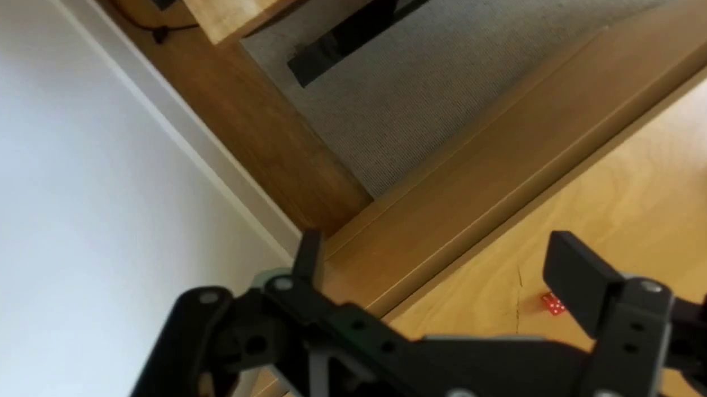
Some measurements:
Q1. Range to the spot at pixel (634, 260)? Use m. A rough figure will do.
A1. 0.39 m.

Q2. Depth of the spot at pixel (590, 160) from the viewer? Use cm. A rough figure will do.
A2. 39 cm.

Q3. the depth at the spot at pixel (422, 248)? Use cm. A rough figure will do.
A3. 50 cm.

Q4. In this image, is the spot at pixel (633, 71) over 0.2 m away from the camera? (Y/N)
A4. Y.

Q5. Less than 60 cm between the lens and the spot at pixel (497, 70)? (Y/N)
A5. N.

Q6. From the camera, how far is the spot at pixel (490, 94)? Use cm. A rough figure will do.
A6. 114 cm.

